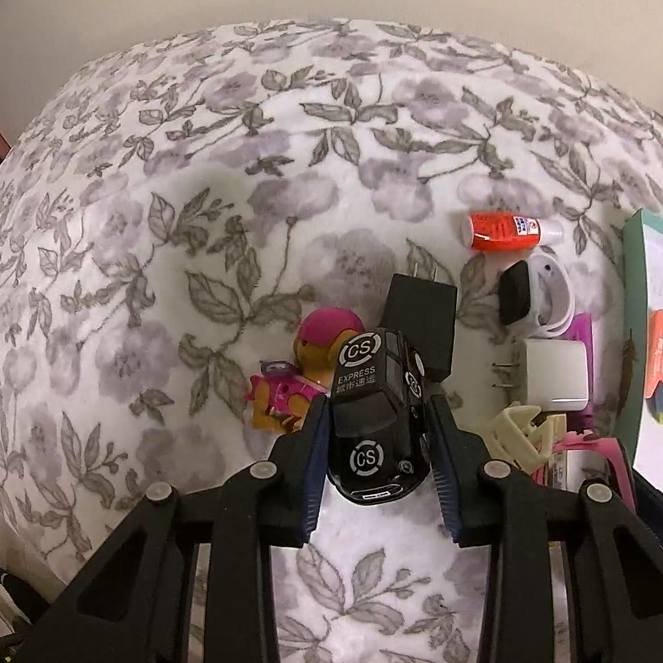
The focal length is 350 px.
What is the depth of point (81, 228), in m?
0.23
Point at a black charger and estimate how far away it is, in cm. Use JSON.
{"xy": [422, 318], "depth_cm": 18.2}
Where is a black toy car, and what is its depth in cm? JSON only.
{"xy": [371, 375], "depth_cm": 11.7}
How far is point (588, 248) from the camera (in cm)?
23.0
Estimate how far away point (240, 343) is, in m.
0.20
